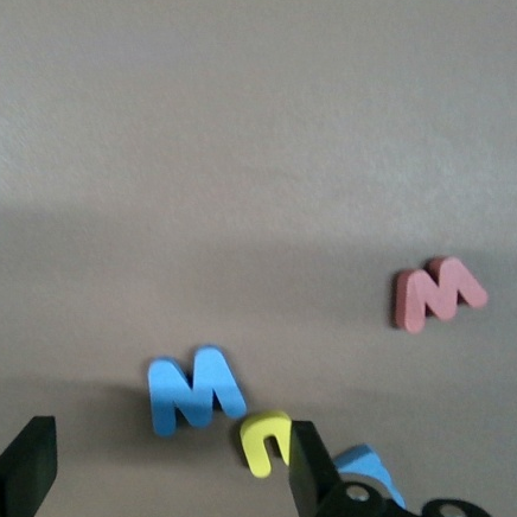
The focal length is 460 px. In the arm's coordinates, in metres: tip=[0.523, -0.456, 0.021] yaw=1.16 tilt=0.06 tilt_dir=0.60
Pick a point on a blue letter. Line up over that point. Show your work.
Blue letter: pixel (196, 391)
Spot straight below the gripper: (173, 421)
Gap right in the image ≈ 0.009 m
Gap up in the image ≈ 0.013 m
Image right, in the arm's axes = (cos(yaw), sin(yaw)) = (cos(1.16), sin(1.16)) = (0.399, 0.917)
Image up, in the arm's axes = (-sin(yaw), cos(yaw)) = (-0.917, 0.399)
Move = gap right * image right + gap up * image up = 0.009 * (0.399, 0.917) + 0.013 * (-0.917, 0.399) = (-0.008, 0.013) m
Target = tip + move = (0.523, -0.456) + (-0.008, 0.013) = (0.515, -0.443) m
Distance to move = sqrt((-0.008)^2 + 0.013^2) = 0.015 m
Lined up to begin with (within 0.02 m)? 0.015 < 0.02, so yes
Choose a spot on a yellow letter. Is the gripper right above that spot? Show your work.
Yellow letter: pixel (255, 442)
Spot straight below the gripper: (173, 421)
Gap right in the image ≈ 0.033 m
Gap up in the image ≈ -0.011 m
Image right, in the arm's axes = (cos(yaw), sin(yaw)) = (cos(1.16), sin(1.16)) = (0.399, 0.917)
Image up, in the arm's axes = (-sin(yaw), cos(yaw)) = (-0.917, 0.399)
Move = gap right * image right + gap up * image up = 0.033 * (0.399, 0.917) + (-0.011) * (-0.917, 0.399) = (0.023, 0.026) m
Target = tip + move = (0.523, -0.456) + (0.023, 0.026) = (0.546, -0.430) m
Distance to move = sqrt(0.023^2 + 0.026^2) = 0.035 m
Lined up (within 0.02 m)? 0.035 >= 0.02, so no
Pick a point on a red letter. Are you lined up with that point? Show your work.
Red letter: pixel (438, 294)
Spot straight below the gripper: (173, 421)
Gap right in the image ≈ 0.107 m
Gap up in the image ≈ 0.050 m
Image right, in the arm's axes = (cos(yaw), sin(yaw)) = (cos(1.16), sin(1.16)) = (0.399, 0.917)
Image up, in the arm's axes = (-sin(yaw), cos(yaw)) = (-0.917, 0.399)
Move = gap right * image right + gap up * image up = 0.107 * (0.399, 0.917) + 0.050 * (-0.917, 0.399) = (-0.003, 0.118) m
Target = tip + move = (0.523, -0.456) + (-0.003, 0.118) = (0.520, -0.338) m
Distance to move = sqrt((-0.003)^2 + 0.118^2) = 0.118 m
Lined up (within 0.02 m)? 0.118 >= 0.02, so no
